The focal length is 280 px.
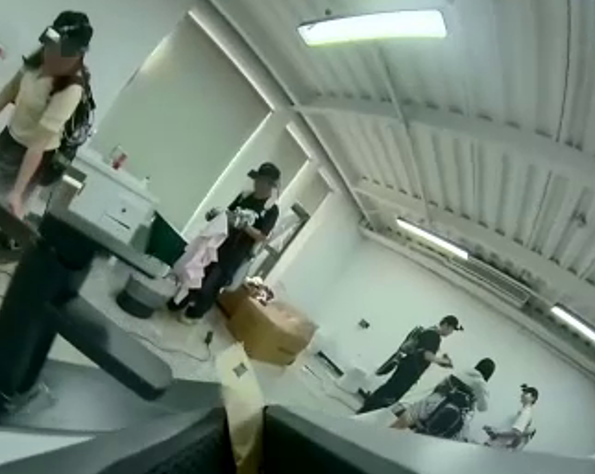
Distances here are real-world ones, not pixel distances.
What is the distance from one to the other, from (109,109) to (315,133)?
9.039ft

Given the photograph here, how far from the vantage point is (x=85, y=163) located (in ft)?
6.01

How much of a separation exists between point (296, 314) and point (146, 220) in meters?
2.12

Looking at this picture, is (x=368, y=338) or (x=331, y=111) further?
(x=368, y=338)

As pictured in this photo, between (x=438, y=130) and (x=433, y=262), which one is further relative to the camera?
(x=433, y=262)

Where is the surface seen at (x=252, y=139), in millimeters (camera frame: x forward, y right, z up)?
(3518, -553, 1275)

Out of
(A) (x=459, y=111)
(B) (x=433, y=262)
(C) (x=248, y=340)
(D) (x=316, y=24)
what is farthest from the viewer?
(B) (x=433, y=262)

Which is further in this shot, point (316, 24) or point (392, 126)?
point (392, 126)

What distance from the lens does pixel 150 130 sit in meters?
2.62

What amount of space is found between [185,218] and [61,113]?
7.934 ft

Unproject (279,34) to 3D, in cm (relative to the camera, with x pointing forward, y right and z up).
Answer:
(265.5, -10.6, 214.0)

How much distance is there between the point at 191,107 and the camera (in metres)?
2.85

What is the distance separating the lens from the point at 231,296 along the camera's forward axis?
340.0 centimetres

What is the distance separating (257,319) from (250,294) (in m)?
0.46

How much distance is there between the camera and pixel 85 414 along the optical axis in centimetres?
20.5

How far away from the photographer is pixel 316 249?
200.90 inches

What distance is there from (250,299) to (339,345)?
2750 mm

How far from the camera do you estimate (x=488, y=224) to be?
10.811 feet

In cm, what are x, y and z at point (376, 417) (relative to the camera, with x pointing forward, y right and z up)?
(177.1, 61.4, -127.7)

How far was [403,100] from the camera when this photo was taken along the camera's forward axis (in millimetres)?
2577

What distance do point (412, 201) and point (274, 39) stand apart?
2824 millimetres

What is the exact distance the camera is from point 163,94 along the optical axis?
257.3 cm

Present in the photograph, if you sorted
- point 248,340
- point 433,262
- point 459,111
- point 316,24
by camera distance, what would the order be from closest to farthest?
point 316,24 < point 459,111 < point 248,340 < point 433,262
